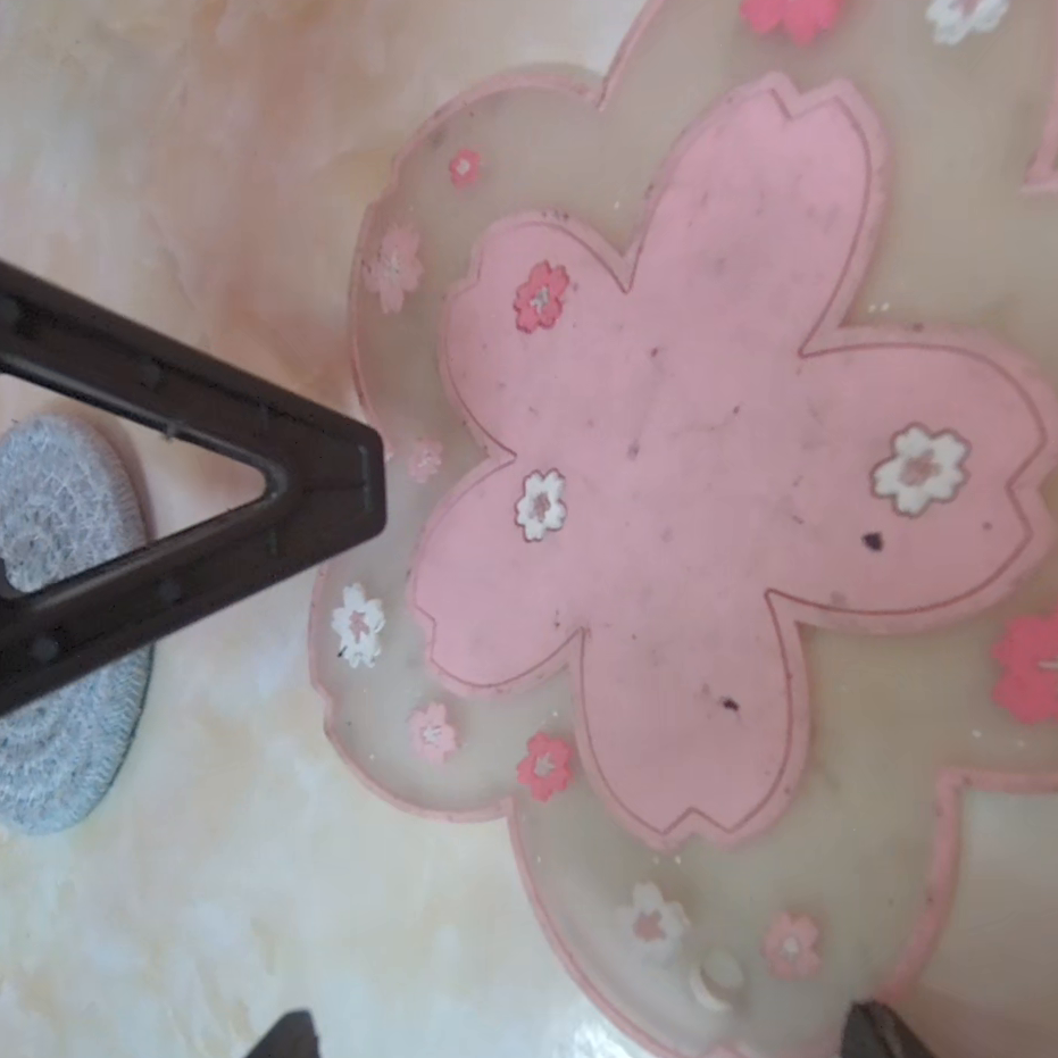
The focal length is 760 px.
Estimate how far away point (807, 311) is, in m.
0.104
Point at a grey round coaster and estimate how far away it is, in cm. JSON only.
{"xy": [41, 763], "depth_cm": 19.9}
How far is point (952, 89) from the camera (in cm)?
9.5
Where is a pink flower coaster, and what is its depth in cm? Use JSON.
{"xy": [927, 444], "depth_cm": 9.5}
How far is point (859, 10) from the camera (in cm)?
10.2
